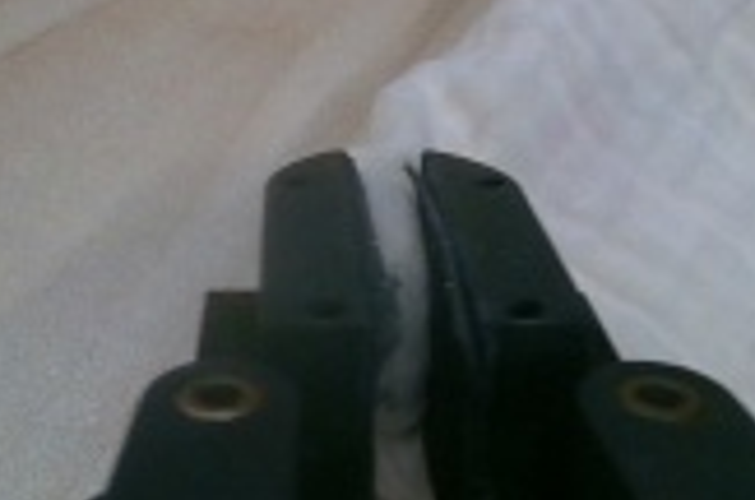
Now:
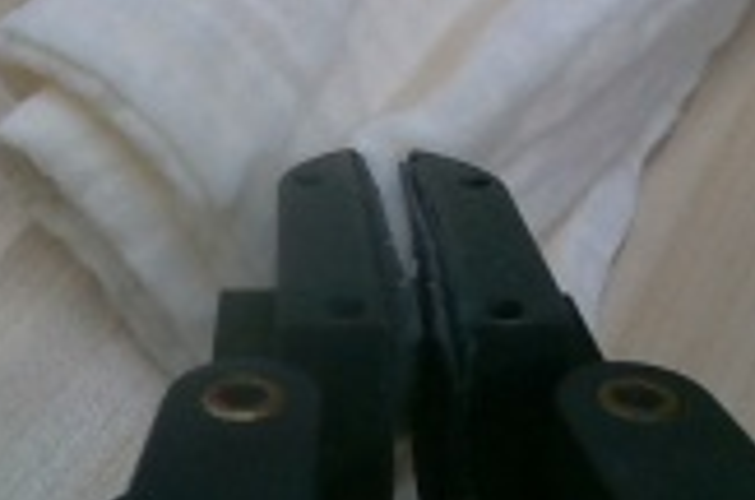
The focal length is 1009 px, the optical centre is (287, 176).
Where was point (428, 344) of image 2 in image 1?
on the gripper
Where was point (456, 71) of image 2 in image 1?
out of view
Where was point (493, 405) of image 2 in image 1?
on the gripper
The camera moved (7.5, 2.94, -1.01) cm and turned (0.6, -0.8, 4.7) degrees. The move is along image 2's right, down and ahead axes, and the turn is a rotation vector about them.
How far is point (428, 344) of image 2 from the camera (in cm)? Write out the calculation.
In image 1: it moves with the camera, so can't triangulate
Depth ≈ 8.6 cm
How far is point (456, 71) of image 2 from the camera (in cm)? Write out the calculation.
In image 1: out of view, so can't triangulate
Depth ≈ 11.4 cm
